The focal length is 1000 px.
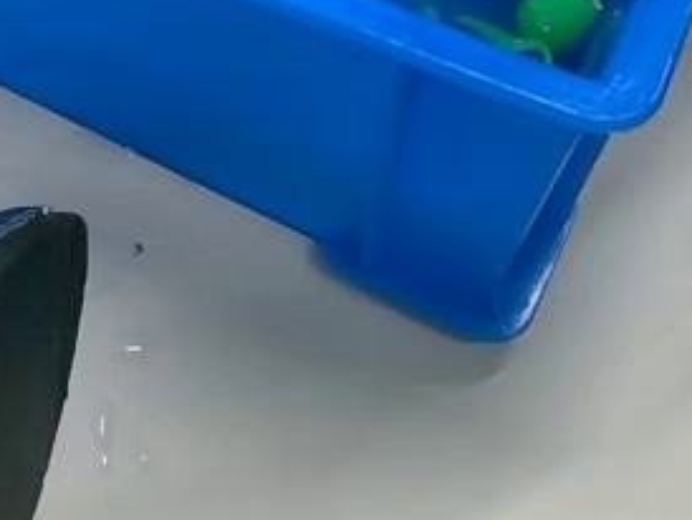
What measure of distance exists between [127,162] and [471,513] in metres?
0.111

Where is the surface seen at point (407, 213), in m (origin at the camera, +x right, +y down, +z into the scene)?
(0.012, -0.009, 0.189)

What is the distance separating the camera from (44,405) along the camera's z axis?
0.088m

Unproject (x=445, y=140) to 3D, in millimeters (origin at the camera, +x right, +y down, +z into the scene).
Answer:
(17, -21, 167)

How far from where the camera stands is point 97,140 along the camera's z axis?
9.34 inches

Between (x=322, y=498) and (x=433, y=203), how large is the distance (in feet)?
0.210

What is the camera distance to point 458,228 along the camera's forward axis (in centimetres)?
18.6

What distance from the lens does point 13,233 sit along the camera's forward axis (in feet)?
0.268

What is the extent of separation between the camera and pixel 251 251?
0.226 m

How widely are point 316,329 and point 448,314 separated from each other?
3.2cm

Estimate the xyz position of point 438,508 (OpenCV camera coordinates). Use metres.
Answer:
(0.018, 0.049, 0.202)

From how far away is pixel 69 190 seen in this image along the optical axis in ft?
0.753

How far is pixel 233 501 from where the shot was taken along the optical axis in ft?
0.651

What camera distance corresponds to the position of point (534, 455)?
0.686 ft

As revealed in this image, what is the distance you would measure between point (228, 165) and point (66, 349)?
116mm

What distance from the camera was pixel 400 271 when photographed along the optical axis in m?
0.207

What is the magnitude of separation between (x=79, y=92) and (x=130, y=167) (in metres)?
0.025

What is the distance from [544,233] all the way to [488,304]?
0.76 inches

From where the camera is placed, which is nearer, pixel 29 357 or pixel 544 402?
pixel 29 357
